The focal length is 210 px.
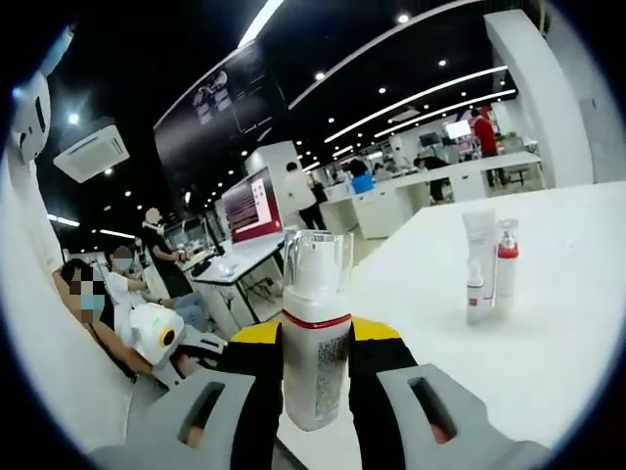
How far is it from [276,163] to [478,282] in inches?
199.91

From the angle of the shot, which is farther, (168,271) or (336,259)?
(168,271)

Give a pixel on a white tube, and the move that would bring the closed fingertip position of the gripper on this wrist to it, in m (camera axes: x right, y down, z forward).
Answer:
(473,264), offset (0.230, -0.005, 0.116)

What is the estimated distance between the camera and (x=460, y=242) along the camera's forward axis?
54.1cm

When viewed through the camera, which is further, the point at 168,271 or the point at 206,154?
the point at 168,271

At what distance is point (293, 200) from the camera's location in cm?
366.9

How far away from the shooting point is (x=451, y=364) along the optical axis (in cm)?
20.8

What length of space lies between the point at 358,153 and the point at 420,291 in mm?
5666

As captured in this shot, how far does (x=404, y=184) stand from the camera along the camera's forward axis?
8.800ft

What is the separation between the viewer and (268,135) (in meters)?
4.57

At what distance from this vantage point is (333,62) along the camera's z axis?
232.7 centimetres

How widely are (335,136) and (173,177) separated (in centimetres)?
531.5

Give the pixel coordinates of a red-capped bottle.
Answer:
[506,276]

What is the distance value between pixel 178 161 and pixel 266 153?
4471mm

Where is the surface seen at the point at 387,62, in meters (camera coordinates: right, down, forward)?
(1.277, -2.971, 2.554)

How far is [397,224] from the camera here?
111.52 inches

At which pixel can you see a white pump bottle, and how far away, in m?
(315, 338), 0.084 m

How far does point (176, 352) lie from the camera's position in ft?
0.62

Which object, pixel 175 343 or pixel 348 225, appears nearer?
pixel 175 343

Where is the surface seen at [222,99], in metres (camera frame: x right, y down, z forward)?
(-0.310, -0.443, 0.540)
